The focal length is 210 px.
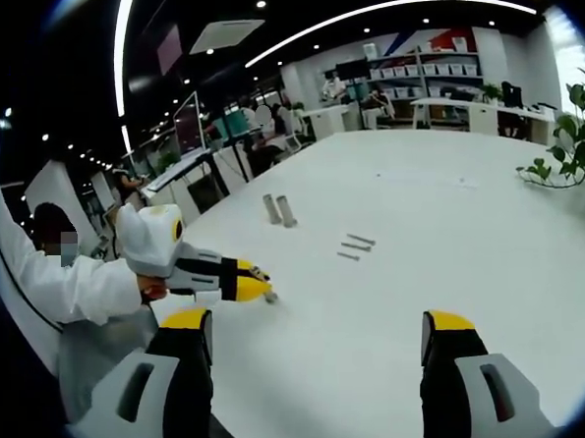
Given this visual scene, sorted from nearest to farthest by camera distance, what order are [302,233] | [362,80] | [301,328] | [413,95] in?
[301,328], [302,233], [413,95], [362,80]

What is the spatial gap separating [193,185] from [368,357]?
2101 mm

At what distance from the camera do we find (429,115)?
352.0cm

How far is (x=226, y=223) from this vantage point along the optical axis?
0.546 meters

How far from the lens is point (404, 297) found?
213 millimetres

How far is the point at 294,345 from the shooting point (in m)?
0.211

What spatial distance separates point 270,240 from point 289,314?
185 millimetres

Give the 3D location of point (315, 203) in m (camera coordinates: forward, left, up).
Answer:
(0.480, -0.052, 0.035)

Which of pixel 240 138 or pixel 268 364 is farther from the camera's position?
pixel 240 138

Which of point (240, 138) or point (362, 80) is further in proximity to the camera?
point (362, 80)

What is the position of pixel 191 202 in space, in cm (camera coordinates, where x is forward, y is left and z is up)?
(197.8, 104.7, 16.9)

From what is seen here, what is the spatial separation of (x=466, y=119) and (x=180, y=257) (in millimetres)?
4526

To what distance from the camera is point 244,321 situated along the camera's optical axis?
10.25 inches

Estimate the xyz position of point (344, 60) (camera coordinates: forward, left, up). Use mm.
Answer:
(4259, -1295, 4247)

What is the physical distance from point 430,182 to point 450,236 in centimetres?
19.8

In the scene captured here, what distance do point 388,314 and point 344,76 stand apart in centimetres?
425.7

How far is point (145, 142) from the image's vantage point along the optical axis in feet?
13.000

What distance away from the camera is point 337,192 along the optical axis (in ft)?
1.622

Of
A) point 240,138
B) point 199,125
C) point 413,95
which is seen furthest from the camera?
point 413,95

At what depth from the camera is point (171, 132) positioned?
14.251 feet

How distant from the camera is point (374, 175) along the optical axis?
517 millimetres

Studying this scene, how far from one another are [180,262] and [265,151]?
2.515 m

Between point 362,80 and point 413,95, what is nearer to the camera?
point 413,95
